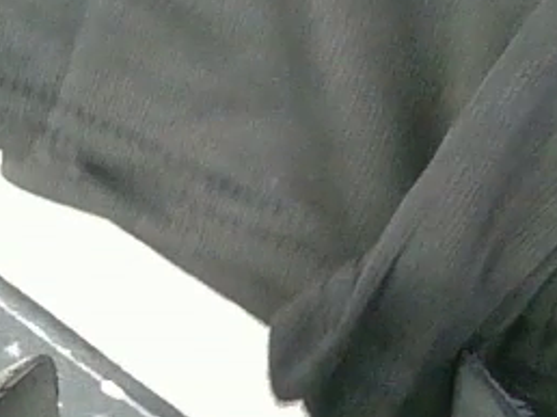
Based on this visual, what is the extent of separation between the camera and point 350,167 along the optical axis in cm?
14.8

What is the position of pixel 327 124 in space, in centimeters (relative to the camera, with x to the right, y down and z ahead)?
(0.8, -1.4, 14.8)

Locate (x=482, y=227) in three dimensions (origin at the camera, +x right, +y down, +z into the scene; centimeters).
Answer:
(3.1, 0.3, 12.8)

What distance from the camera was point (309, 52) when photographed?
0.476 feet

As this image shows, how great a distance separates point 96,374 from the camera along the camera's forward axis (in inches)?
8.37

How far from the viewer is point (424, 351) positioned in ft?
0.459

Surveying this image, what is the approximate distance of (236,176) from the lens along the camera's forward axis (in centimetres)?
16.3

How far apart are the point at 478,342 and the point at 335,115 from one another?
45 millimetres

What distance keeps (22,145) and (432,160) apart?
97 mm

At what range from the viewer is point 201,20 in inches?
6.16

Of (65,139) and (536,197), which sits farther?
(65,139)

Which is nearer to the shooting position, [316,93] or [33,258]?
[316,93]

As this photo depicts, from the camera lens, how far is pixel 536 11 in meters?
0.116

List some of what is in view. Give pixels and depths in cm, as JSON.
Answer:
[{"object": "shirt", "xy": [437, 18], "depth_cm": 13.5}]

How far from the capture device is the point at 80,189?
18.2 cm

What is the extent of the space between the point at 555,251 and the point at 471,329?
19 millimetres

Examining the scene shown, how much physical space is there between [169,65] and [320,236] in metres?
0.043

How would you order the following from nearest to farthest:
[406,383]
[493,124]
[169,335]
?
[493,124]
[406,383]
[169,335]
